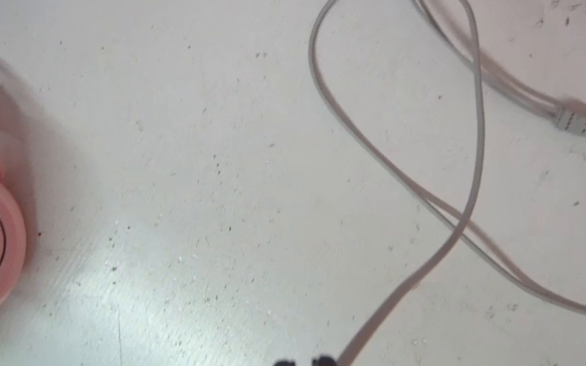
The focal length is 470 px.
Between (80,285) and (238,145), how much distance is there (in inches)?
6.10

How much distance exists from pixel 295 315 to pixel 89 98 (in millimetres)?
217

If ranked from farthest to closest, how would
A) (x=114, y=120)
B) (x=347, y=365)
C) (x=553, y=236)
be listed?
(x=114, y=120), (x=347, y=365), (x=553, y=236)

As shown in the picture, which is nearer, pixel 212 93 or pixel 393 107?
pixel 393 107

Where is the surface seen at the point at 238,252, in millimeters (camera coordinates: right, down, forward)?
(-39, 44, 344)

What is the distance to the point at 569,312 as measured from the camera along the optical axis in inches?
12.05

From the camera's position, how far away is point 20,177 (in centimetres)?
37.3

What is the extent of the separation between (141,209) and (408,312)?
7.98 inches

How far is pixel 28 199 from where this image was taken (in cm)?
37.3

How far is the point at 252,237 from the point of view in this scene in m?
0.342

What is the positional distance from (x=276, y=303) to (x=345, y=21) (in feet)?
0.633

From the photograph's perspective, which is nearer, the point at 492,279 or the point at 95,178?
the point at 492,279

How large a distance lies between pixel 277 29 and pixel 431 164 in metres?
0.142

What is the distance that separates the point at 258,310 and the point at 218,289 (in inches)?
1.26

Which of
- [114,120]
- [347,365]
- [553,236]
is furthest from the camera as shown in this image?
[114,120]

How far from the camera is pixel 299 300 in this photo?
1.108 feet

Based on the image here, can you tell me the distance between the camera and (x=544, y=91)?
302 millimetres

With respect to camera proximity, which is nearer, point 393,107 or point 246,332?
point 393,107

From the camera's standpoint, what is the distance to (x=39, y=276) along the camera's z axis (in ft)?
1.225

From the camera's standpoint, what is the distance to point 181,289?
1.159 feet

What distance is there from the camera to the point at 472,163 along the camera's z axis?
31.2 cm

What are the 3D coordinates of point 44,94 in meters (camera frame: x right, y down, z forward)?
(-0.195, -0.067, 0.368)

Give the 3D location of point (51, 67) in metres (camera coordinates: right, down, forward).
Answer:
(-0.190, -0.087, 0.366)
